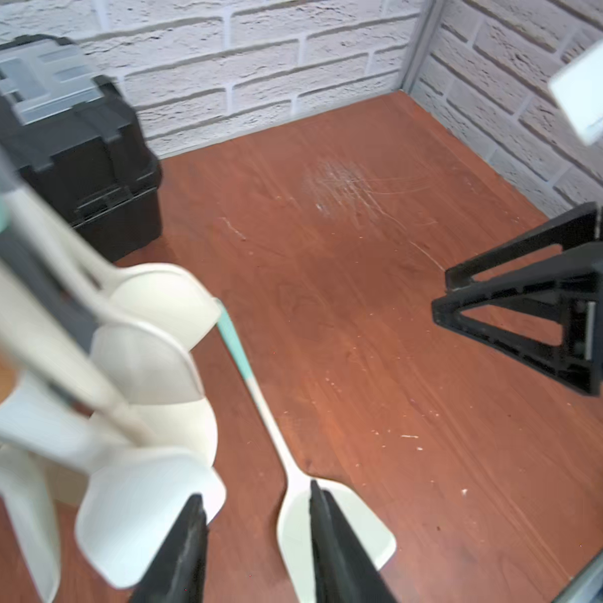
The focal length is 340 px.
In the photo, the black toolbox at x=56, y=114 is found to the left of the gripper.
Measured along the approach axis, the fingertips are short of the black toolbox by 0.31 meters.
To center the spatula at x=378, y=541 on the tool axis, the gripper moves 0.11 meters right and 0.25 meters down.
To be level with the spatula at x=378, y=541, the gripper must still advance 0.14 meters.
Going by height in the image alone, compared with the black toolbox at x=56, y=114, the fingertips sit lower.
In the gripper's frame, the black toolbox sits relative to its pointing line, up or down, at 0.10 meters up.
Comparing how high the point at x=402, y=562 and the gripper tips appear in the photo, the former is lower.
